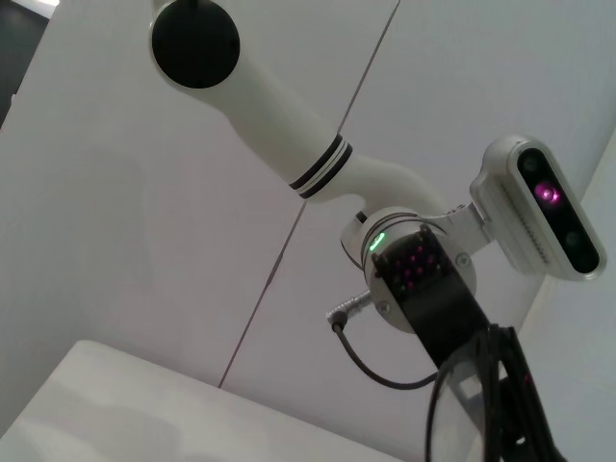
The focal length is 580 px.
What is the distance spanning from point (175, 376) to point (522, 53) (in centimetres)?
57.8

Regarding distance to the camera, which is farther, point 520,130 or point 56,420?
point 520,130

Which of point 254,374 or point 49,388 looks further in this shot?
point 254,374

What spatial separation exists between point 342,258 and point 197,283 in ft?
0.59

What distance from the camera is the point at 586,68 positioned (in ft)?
2.45

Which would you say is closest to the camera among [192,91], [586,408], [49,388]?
[192,91]

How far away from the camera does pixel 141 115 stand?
66.1 centimetres

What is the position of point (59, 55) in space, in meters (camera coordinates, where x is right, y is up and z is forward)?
(-0.276, 0.192, 0.636)

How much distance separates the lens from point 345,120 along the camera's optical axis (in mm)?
705

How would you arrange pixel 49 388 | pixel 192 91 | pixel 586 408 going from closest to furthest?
pixel 192 91
pixel 49 388
pixel 586 408

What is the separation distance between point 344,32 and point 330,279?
29.9 cm

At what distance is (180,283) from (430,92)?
15.10 inches

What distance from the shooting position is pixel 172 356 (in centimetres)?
70.9

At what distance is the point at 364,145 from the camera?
0.71m

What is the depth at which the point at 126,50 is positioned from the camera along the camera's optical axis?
2.121 feet

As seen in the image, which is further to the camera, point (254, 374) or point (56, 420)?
point (254, 374)

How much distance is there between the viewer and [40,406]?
1.586 feet

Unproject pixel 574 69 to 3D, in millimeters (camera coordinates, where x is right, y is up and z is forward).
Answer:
(328, 206, 745)

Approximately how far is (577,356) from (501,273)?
0.14 metres

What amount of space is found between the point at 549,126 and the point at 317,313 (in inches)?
15.16

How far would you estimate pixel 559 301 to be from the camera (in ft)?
2.53

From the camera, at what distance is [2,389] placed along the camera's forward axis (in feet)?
2.22

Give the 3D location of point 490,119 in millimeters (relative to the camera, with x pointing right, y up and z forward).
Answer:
(223, 143, 745)
